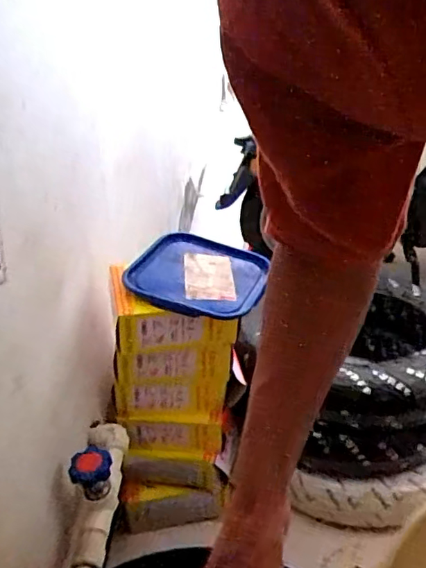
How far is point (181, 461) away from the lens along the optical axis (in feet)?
2.96

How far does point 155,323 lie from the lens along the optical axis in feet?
2.45

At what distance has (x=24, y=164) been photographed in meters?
0.60

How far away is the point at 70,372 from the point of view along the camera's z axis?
72.3 cm

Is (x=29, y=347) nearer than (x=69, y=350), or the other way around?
(x=29, y=347)

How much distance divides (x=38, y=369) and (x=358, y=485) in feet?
1.82

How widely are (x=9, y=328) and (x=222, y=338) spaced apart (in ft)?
1.08

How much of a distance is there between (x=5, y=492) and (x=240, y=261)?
1.572ft

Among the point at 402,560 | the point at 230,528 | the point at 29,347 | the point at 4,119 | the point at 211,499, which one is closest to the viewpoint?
the point at 402,560

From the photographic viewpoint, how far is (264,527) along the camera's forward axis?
348mm

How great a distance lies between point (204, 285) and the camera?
2.572 ft

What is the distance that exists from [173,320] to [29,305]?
0.689 feet

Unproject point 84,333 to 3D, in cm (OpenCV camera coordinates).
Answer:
(-19.3, 7.7, 79.1)

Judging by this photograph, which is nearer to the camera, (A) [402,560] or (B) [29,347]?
(A) [402,560]

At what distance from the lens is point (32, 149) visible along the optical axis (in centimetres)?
62.5

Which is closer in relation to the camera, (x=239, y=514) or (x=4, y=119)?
(x=239, y=514)

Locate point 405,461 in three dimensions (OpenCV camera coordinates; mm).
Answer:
(327, 302, 840)

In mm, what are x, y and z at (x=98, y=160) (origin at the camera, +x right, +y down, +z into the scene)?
(-193, -210, 895)

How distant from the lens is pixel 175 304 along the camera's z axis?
0.74 metres

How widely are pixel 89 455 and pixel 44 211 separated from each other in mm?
316

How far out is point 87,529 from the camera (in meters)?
0.67

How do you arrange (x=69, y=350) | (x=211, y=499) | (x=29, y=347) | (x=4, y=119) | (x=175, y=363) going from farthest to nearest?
(x=211, y=499)
(x=175, y=363)
(x=69, y=350)
(x=29, y=347)
(x=4, y=119)
